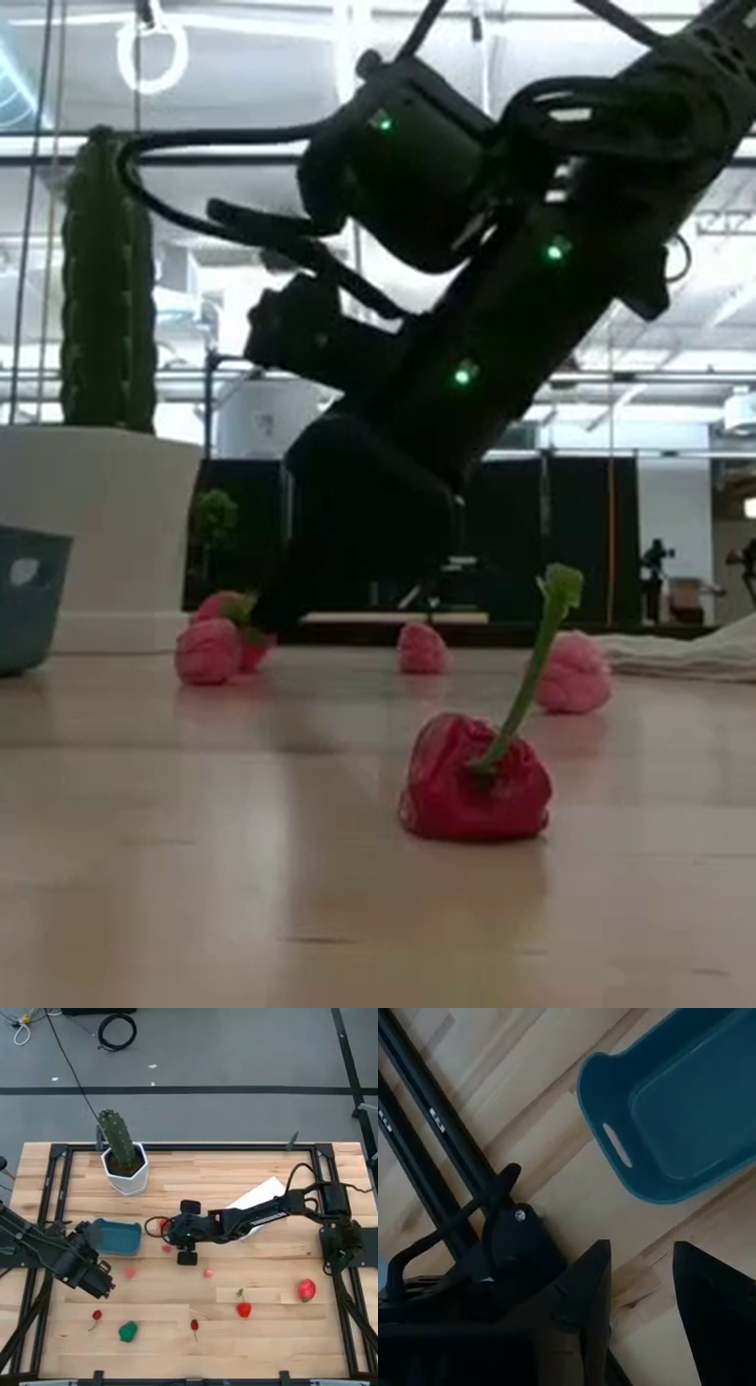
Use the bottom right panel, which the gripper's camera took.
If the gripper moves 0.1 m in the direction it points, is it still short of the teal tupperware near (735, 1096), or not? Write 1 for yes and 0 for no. 1
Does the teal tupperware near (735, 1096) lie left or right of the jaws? right
